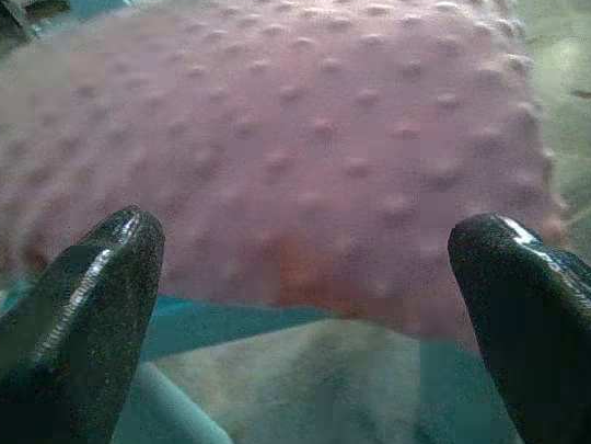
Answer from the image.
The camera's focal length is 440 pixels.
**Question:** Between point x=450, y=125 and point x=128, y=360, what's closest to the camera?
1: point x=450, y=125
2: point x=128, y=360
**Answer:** 2: point x=128, y=360

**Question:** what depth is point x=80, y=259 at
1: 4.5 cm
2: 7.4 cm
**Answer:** 2: 7.4 cm

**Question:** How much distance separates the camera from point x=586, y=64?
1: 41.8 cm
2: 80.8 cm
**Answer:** 2: 80.8 cm

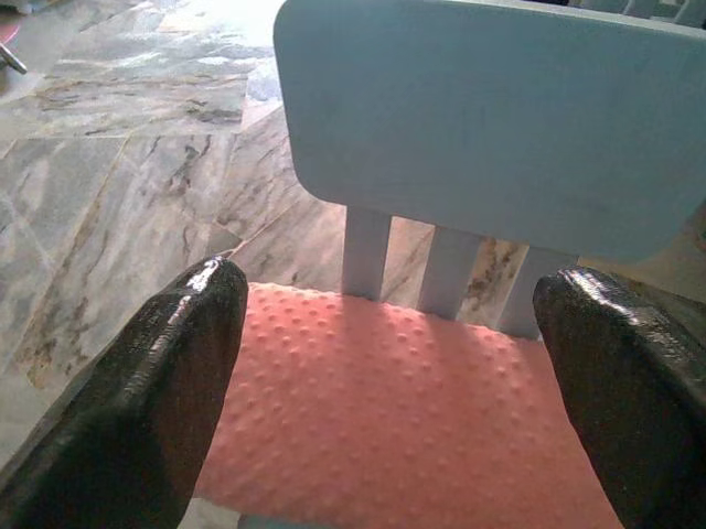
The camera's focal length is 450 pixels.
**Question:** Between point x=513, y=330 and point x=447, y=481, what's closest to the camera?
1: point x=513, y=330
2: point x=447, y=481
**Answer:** 2: point x=447, y=481

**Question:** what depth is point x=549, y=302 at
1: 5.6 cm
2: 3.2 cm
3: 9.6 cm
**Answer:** 3: 9.6 cm

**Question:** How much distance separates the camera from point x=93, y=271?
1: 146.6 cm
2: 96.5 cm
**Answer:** 2: 96.5 cm

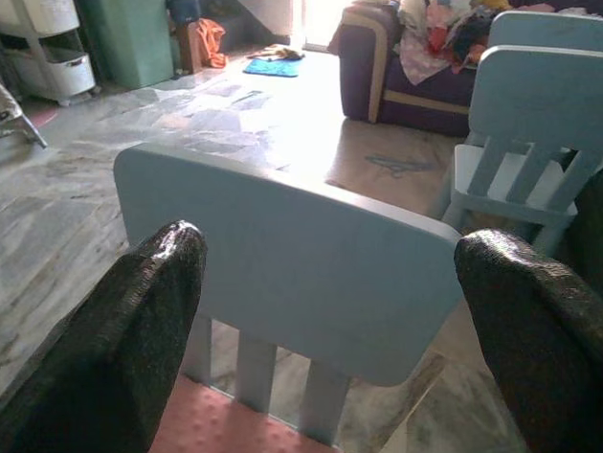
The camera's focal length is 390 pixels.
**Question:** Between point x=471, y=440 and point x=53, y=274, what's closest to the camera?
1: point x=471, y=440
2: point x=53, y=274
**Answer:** 1: point x=471, y=440

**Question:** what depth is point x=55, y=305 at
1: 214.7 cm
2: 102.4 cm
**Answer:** 2: 102.4 cm

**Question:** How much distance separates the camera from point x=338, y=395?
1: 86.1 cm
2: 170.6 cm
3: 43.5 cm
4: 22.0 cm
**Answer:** 3: 43.5 cm

